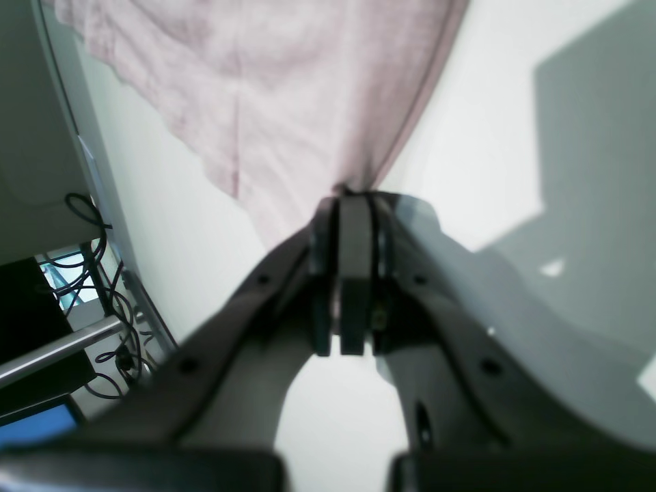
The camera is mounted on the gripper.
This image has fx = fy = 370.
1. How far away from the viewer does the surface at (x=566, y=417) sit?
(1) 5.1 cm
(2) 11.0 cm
(1) 5.1 cm
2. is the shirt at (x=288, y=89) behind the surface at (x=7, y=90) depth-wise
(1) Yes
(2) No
(2) No
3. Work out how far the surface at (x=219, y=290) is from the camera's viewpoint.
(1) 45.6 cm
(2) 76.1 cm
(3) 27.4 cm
(3) 27.4 cm
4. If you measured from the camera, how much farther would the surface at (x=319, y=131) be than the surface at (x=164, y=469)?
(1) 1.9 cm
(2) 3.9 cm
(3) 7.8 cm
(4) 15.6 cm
(3) 7.8 cm
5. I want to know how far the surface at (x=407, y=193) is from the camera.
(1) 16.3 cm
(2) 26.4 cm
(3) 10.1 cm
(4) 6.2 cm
(3) 10.1 cm
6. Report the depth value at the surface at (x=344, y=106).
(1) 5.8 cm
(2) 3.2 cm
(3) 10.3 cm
(3) 10.3 cm
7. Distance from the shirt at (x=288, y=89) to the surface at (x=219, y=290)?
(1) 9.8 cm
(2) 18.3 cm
(2) 18.3 cm
